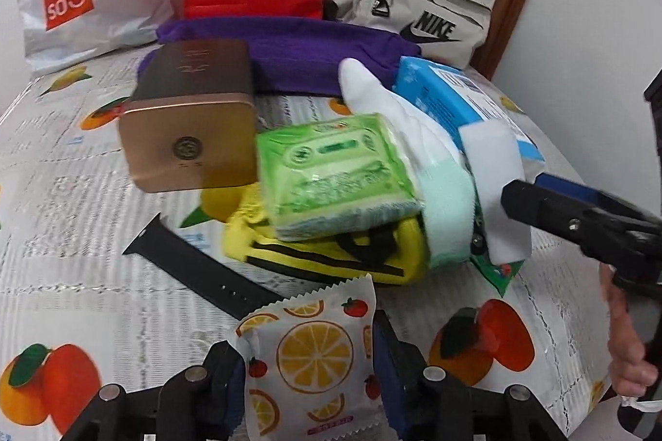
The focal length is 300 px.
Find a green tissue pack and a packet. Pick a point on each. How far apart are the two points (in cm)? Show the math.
Green tissue pack: at (333, 177), depth ≈ 12.5 cm
Packet: at (307, 348), depth ≈ 10.0 cm
Offset across the image ≈ 6.6 cm
Depth offset = 12.5 - 10.0 = 2.5 cm
Distance = √(offset across the image² + depth offset²) = √(6.6² + 2.5²) = 7.1 cm
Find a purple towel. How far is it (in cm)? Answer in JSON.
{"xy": [307, 63], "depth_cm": 24.2}
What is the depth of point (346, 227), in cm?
13.6
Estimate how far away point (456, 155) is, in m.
0.149
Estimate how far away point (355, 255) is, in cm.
14.5
